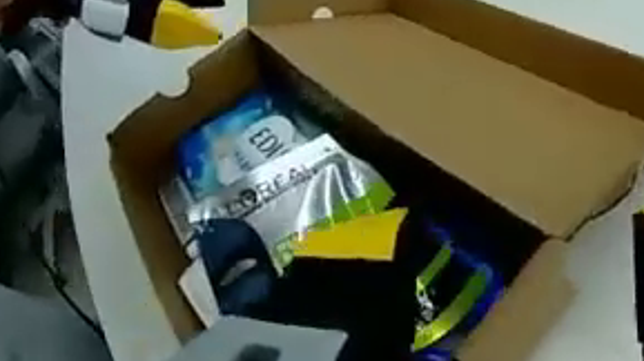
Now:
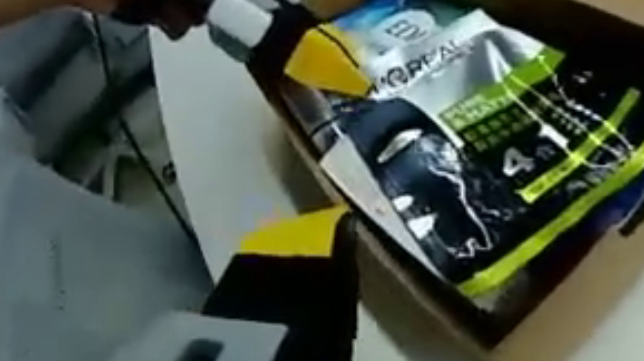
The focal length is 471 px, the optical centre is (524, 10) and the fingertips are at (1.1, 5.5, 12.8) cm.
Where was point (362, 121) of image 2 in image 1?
[213, 240]
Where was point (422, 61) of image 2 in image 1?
[272, 182]
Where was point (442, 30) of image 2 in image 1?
[296, 147]
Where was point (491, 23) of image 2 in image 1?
[336, 148]
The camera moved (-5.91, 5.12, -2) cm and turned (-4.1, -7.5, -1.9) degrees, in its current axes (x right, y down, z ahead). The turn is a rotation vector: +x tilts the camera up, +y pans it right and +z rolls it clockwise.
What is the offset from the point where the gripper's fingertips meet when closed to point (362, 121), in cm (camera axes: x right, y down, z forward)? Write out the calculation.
Match in image 1: (213, 240)
Lens distortion: too large to triangulate
Depth by eye ≈ 23.6 cm
Right of the camera ≈ -8.6 cm
Down from the camera ≈ 5.9 cm
Offset = (right, down, depth) − fingertips = (-8.6, 5.9, 23.6) − (1.1, 5.5, 12.8) = (-9.7, 0.4, 10.8) cm
Would the fingertips close on that exact spot? no
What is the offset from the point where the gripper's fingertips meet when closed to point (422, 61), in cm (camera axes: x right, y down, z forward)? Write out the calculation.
Match in image 1: (272, 182)
Lens distortion: too large to triangulate
Depth by eye ≈ 27.5 cm
Right of the camera = (x − centre x) × depth ÷ focal length = (422 − 524) × 27.5 ÷ 471 = -6.0 cm
Down from the camera = (y − centre y) × depth ÷ focal length = (61 − 10) × 27.5 ÷ 471 = 3.0 cm
Offset = (right, down, depth) − fingertips = (-6.0, 3.0, 27.5) − (1.1, 5.5, 12.8) = (-7.1, -2.5, 14.7) cm
Would the fingertips close on that exact spot? no
